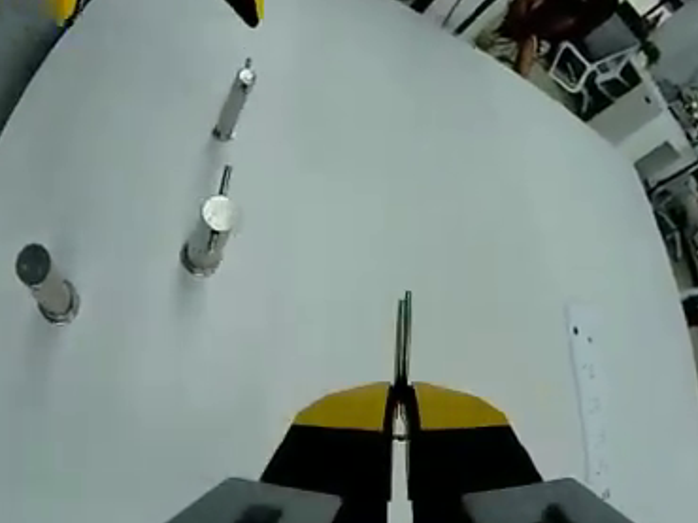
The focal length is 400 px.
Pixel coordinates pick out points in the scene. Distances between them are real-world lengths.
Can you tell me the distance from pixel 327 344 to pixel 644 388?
521 millimetres

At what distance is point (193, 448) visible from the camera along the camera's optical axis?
197mm

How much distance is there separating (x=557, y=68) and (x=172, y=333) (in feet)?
7.93

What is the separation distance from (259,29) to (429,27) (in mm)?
307

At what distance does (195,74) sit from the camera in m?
0.29

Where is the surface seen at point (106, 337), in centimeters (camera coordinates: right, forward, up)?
(-13.7, 19.5, -4.7)

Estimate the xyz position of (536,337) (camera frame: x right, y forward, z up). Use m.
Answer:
(0.190, 0.377, -0.082)

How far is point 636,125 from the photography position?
2508mm

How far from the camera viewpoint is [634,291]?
1.827 ft

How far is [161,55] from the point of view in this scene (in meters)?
0.28

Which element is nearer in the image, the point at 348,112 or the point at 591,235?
the point at 348,112

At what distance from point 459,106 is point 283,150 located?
0.898 feet

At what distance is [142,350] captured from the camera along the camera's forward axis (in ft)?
0.67

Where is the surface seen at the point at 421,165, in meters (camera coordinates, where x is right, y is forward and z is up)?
(0.072, 0.382, 0.094)

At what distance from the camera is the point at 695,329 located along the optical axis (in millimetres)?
2986

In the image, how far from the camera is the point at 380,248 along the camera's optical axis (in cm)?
31.7

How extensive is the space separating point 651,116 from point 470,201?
3217 mm

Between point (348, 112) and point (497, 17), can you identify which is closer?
point (348, 112)

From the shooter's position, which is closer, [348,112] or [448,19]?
[348,112]

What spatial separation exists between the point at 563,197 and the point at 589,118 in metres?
3.26

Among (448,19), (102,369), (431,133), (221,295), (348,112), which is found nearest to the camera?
(102,369)

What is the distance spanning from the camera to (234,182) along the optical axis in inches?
10.75

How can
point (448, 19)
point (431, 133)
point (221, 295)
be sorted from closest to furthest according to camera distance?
1. point (221, 295)
2. point (431, 133)
3. point (448, 19)
